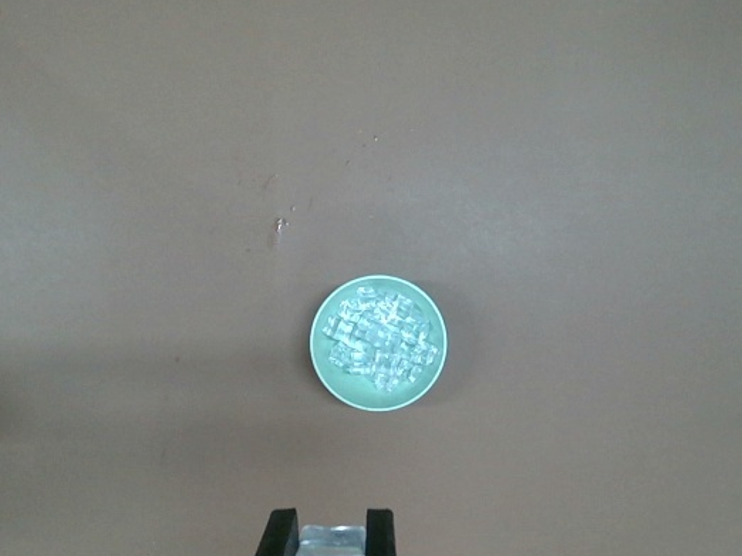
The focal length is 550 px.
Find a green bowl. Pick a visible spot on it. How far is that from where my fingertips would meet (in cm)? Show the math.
Where the fingertips would meet: at (330, 539), depth ≈ 16.4 cm
Green bowl: at (353, 390), depth ≈ 57.0 cm
Ahead = object depth − fingertip depth = 57.0 − 16.4 = 40.6 cm
Right of the fingertips ≈ -0.4 cm
Down from the fingertips ≈ -0.7 cm
Straight-line distance = √(ahead² + right² + down²) = √(40.6² + (-0.4)² + (-0.7)²) = 40.6 cm
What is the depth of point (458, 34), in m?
0.557
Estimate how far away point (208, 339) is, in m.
0.595
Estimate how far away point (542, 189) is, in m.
0.573
